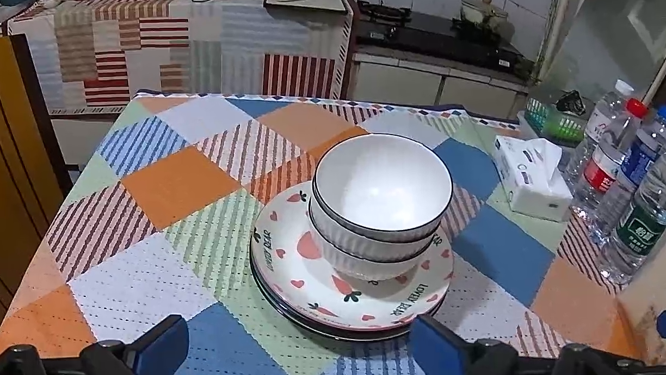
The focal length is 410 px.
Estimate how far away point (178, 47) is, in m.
1.28
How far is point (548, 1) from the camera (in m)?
1.22
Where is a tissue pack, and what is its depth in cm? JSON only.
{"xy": [536, 189], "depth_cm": 48.9}
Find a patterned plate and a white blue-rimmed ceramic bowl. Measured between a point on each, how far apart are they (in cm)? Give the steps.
Patterned plate: at (331, 298), depth ≈ 37.0 cm
White blue-rimmed ceramic bowl: at (385, 187), depth ≈ 35.5 cm
Difference across the image ≈ 11.1 cm
Depth difference = 37.0 − 35.5 = 1.5 cm
Distance = √(difference across the image² + depth difference²) = √(11.1² + 1.5²) = 11.2 cm
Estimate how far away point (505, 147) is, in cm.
55.8
